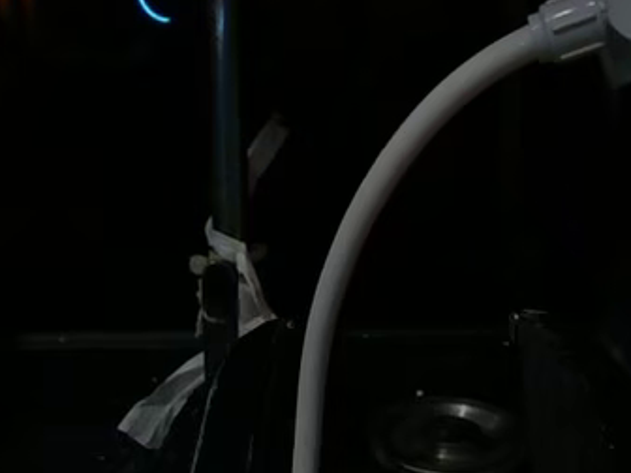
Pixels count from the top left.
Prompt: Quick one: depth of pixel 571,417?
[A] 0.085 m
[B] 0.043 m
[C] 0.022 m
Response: A

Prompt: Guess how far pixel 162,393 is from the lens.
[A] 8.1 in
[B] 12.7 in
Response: B

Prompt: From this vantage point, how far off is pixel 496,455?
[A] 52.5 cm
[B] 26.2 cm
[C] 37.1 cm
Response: C

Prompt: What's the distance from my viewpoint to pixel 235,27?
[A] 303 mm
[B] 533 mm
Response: A

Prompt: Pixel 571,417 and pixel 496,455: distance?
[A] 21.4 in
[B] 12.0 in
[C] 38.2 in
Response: B

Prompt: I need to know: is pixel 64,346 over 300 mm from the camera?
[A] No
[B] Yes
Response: B

